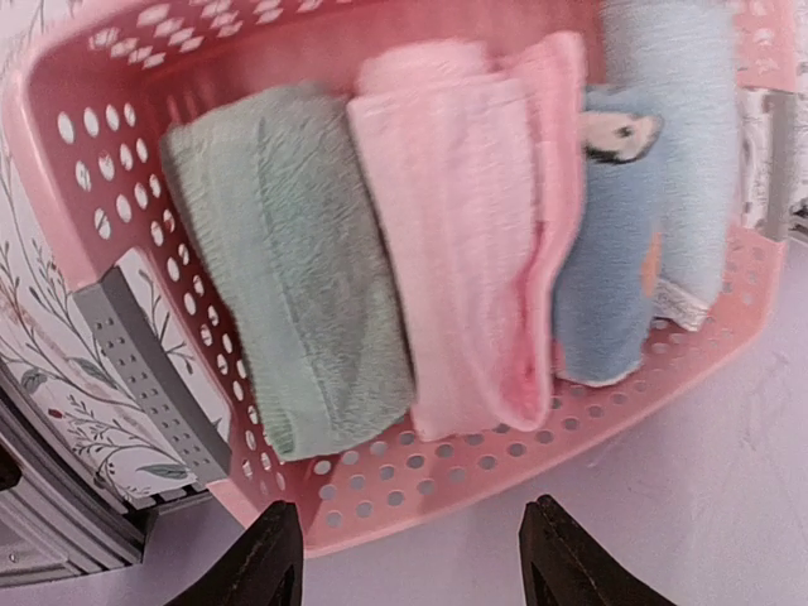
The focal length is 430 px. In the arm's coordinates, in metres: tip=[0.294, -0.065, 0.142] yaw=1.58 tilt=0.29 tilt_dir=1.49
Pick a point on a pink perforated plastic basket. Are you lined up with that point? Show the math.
Pink perforated plastic basket: pixel (133, 68)
Going straight down, the gripper lands at: (357, 373)
Error right in the image ≈ -0.065 m
Error up in the image ≈ 0.111 m
Image right, in the arm's axes = (cos(yaw), sin(yaw)) = (cos(1.58), sin(1.58)) = (-0.009, 1.000)
Image up, in the arm's axes = (-sin(yaw), cos(yaw)) = (-1.000, -0.009)
Move = error right × image right + error up × image up = -0.065 × (-0.009, 1.000) + 0.111 × (-1.000, -0.009) = (-0.110, -0.066) m
Target = tip + move = (0.294, -0.065) + (-0.110, -0.066) = (0.184, -0.131) m
Distance to move = √((-0.110)² + (-0.066)²) = 0.128 m
Lined up (within 0.02 m)? 0.128 ≥ 0.02, so no
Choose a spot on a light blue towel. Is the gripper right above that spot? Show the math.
Light blue towel: pixel (604, 284)
Going straight down, the gripper lands at: (357, 373)
Error right in the image ≈ 0.103 m
Error up in the image ≈ 0.018 m
Image right, in the arm's axes = (cos(yaw), sin(yaw)) = (cos(1.58), sin(1.58)) = (-0.009, 1.000)
Image up, in the arm's axes = (-sin(yaw), cos(yaw)) = (-1.000, -0.009)
Move = error right × image right + error up × image up = 0.103 × (-0.009, 1.000) + 0.018 × (-1.000, -0.009) = (-0.019, 0.103) m
Target = tip + move = (0.294, -0.065) + (-0.019, 0.103) = (0.275, 0.038) m
Distance to move = √((-0.019)² + 0.103²) = 0.105 m
Lined up (within 0.02 m)? 0.105 ≥ 0.02, so no
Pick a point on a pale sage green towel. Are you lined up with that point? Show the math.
Pale sage green towel: pixel (273, 202)
Going straight down, the gripper lands at: (357, 373)
Error right in the image ≈ -0.019 m
Error up in the image ≈ 0.061 m
Image right, in the arm's axes = (cos(yaw), sin(yaw)) = (cos(1.58), sin(1.58)) = (-0.009, 1.000)
Image up, in the arm's axes = (-sin(yaw), cos(yaw)) = (-1.000, -0.009)
Move = error right × image right + error up × image up = -0.019 × (-0.009, 1.000) + 0.061 × (-1.000, -0.009) = (-0.061, -0.020) m
Target = tip + move = (0.294, -0.065) + (-0.061, -0.020) = (0.233, -0.085) m
Distance to move = √((-0.061)² + (-0.020)²) = 0.064 m
Lined up (within 0.02 m)? 0.064 ≥ 0.02, so no
